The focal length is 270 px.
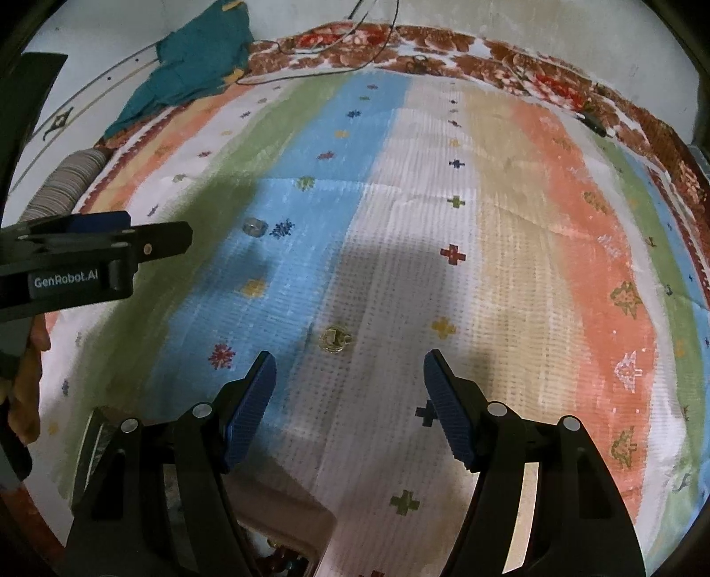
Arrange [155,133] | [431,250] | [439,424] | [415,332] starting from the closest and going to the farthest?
[439,424]
[415,332]
[431,250]
[155,133]

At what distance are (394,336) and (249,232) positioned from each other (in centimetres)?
15.4

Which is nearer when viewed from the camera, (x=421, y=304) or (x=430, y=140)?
(x=421, y=304)

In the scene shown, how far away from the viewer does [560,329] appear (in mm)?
159

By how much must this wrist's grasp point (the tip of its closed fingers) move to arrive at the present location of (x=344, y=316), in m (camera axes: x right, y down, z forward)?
(-0.008, -0.019, 0.052)

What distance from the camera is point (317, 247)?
8.32 inches

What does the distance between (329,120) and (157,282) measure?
0.966 feet

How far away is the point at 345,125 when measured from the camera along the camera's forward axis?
31.1 cm

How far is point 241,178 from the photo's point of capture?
0.886ft

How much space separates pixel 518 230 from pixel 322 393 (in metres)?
0.204

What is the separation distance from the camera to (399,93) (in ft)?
1.191

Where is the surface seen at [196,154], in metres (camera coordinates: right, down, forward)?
(-0.231, -0.198, 0.314)

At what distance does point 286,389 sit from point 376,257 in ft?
0.367

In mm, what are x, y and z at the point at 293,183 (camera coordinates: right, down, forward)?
(-62, -107, 256)

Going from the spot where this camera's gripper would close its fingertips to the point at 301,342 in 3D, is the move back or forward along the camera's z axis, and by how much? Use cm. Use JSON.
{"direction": "forward", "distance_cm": 4.6}

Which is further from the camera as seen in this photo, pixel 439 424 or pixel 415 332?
pixel 415 332

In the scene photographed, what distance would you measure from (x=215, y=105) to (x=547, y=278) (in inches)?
24.86

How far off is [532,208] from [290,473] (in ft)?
0.970

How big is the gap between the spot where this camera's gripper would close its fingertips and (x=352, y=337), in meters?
0.045

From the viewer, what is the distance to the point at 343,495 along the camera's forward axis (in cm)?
12.4

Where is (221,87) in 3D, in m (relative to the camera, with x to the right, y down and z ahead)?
(-0.334, -0.506, 0.482)

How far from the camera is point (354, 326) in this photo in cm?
17.7

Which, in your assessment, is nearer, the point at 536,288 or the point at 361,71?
the point at 536,288

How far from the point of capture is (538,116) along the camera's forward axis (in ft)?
1.112

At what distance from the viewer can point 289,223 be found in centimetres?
22.8

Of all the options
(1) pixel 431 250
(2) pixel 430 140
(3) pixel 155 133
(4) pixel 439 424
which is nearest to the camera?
(4) pixel 439 424

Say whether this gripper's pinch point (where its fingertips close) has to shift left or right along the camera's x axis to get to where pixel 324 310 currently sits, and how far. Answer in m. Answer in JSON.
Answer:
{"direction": "left", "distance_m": 0.021}
